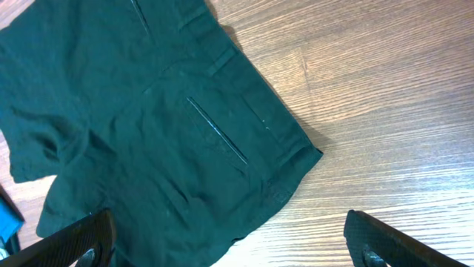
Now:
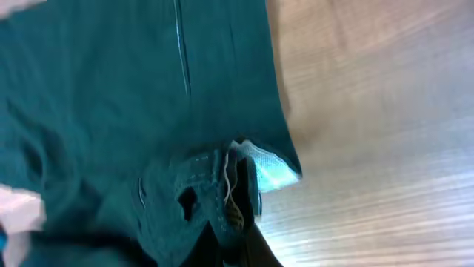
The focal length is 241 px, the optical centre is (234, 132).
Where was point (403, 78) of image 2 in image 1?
[347, 144]
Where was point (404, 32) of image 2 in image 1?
[351, 116]
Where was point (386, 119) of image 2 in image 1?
[335, 168]
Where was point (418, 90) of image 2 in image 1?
[355, 153]
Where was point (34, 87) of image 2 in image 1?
[63, 100]
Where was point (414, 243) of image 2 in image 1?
[343, 247]
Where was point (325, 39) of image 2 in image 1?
[302, 110]
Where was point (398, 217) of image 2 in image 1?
[335, 230]
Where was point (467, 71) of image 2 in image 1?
[383, 147]
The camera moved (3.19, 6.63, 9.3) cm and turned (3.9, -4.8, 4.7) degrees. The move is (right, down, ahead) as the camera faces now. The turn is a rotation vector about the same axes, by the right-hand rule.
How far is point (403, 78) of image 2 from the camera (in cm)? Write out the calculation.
In image 1: (347, 144)
Lens distortion: small
Without the rotation = (347, 144) rotated by (-3.9, 4.8, -4.7) degrees = (375, 151)
Parallax in y = 151 - 78 = 73 px
Pixels from centre = 151 - 132 = 19 px
Depth = (focal length × move down - pixels from centre × move ahead) / parallax = (241 × 6.63 - 19 × 9.3) / 73 = (1597.83 - 176.7) / 73 = 1421.13 / 73 = 19.5 cm
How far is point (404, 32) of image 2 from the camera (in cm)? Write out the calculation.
In image 1: (351, 116)
Lens distortion: small
Without the rotation = (351, 116) rotated by (-3.9, 4.8, -4.7) degrees = (375, 121)
Parallax in y = 121 - 32 = 89 px
Pixels from centre = 121 - 132 = -11 px
Depth = (focal length × move down - pixels from centre × move ahead) / parallax = (241 × 6.63 - (-11) × 9.3) / 89 = (1597.83 - (-102.3)) / 89 = 1700.13 / 89 = 19.1 cm
